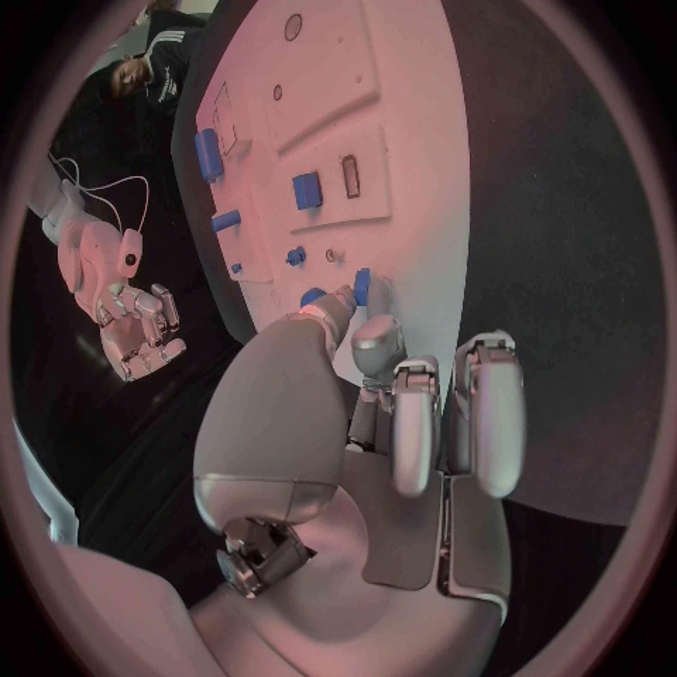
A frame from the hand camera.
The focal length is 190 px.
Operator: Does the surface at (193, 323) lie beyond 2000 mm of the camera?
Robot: No
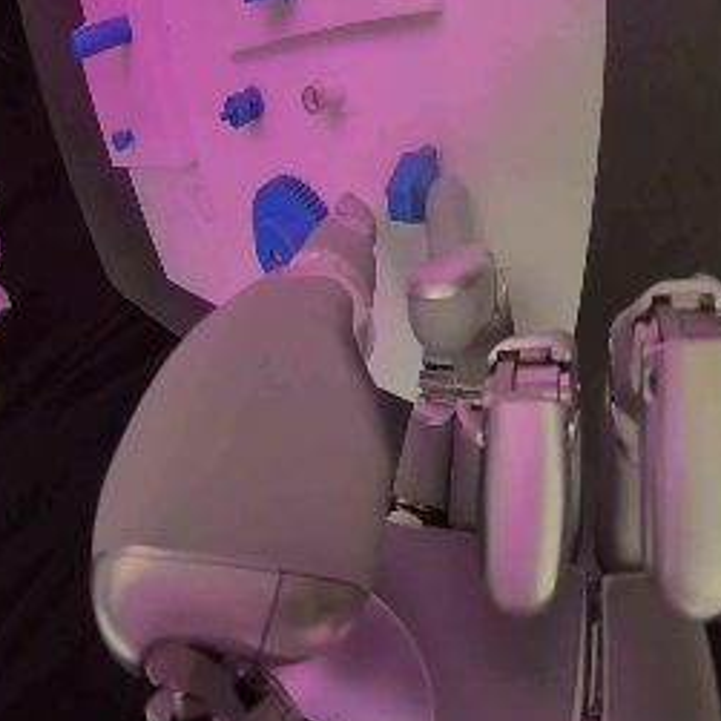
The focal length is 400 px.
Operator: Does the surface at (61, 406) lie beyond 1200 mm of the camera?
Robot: No
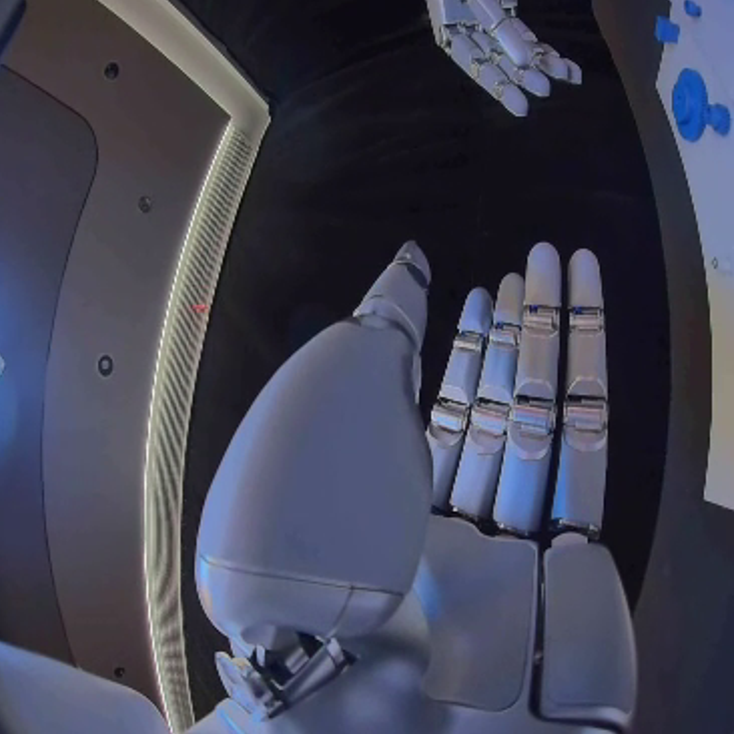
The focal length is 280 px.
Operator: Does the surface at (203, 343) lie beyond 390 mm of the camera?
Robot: Yes
